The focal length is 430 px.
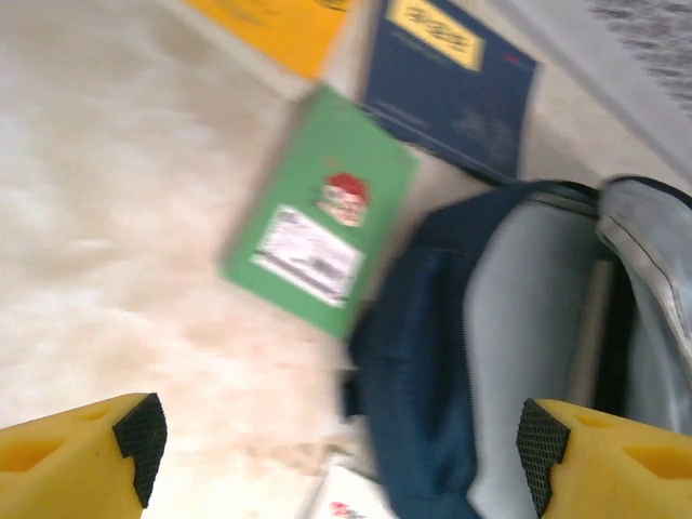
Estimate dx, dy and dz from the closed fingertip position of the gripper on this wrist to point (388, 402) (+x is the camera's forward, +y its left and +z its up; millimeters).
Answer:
(163, -29, -50)

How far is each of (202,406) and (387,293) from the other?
12.9 cm

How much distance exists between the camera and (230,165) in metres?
0.262

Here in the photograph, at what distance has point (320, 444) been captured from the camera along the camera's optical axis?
0.912 feet

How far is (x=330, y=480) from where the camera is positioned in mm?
280

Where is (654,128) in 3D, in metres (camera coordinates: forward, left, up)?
(0.567, -0.426, 0.182)

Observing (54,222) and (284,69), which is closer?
(54,222)

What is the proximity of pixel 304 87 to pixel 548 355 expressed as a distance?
253 mm

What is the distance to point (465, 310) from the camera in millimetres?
241

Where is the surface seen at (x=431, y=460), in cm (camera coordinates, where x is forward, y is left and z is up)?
(24.9, -5.5, -11.6)

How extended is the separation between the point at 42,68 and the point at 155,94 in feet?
0.176

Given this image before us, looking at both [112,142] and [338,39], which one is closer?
[112,142]

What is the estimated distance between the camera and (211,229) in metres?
0.253

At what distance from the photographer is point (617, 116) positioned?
52.6cm

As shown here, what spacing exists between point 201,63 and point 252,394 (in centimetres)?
20.4

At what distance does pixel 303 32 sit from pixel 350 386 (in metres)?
0.238

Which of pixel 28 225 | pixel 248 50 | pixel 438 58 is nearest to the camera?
pixel 28 225

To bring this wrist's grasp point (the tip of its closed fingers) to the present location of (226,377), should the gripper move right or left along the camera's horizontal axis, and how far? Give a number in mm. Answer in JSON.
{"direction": "left", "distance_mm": 67}

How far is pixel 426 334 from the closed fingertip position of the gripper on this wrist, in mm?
168

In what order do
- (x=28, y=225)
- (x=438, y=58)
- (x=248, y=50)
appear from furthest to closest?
(x=438, y=58) → (x=248, y=50) → (x=28, y=225)

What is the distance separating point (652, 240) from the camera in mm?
236

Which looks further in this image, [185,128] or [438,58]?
[438,58]

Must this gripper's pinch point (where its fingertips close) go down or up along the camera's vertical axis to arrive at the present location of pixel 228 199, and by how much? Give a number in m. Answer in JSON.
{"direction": "up", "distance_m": 0.073}

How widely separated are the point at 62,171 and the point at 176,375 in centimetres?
12.3

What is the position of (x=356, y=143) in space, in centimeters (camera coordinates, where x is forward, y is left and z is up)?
(29.2, -1.2, 8.2)

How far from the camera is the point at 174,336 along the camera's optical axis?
237 millimetres

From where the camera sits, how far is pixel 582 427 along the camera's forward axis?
0.246 ft
